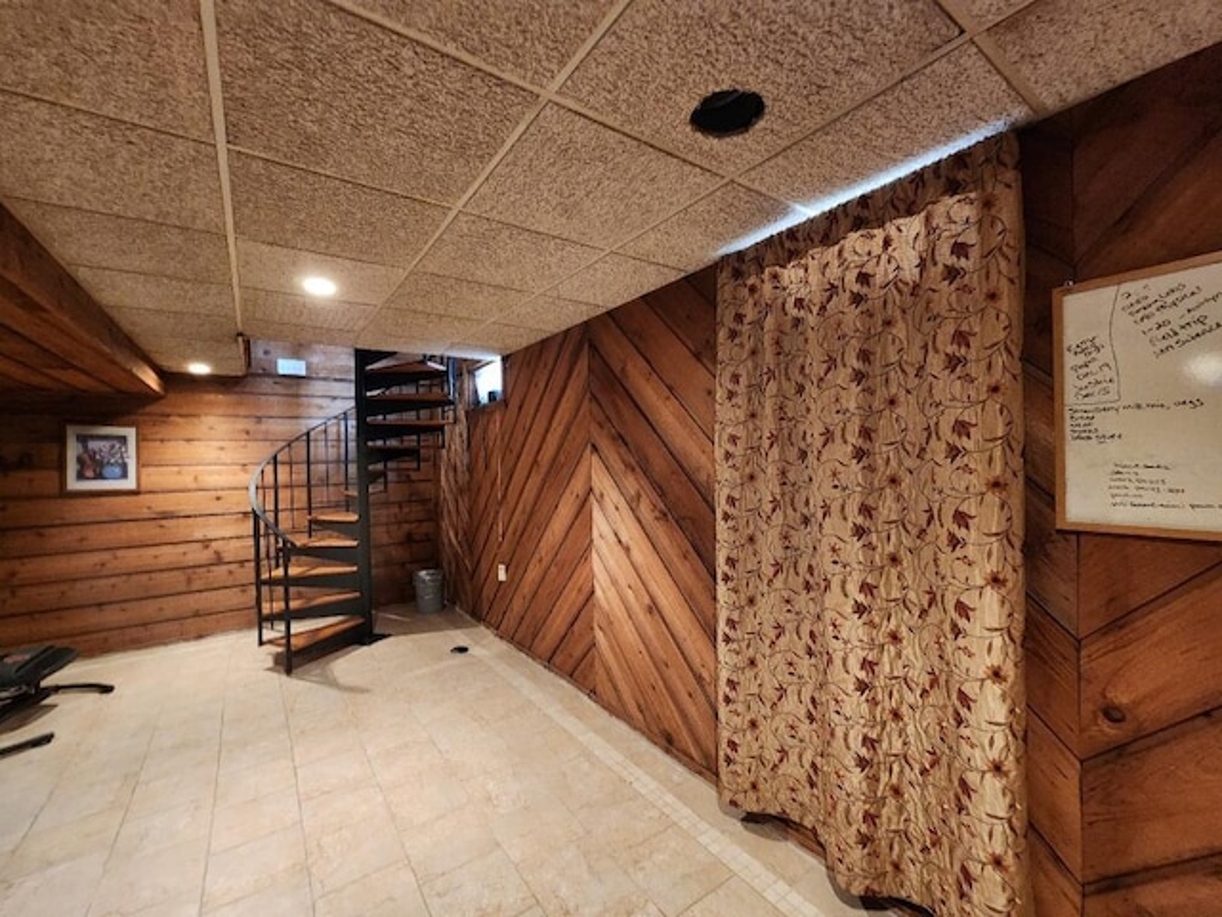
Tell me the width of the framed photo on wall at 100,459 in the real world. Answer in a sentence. Side to side, the width of the framed photo on wall at 100,459 is about 44.5 cm.
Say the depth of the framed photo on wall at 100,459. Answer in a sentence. Along the camera's viewing axis, the framed photo on wall at 100,459 is 348.0 cm out.
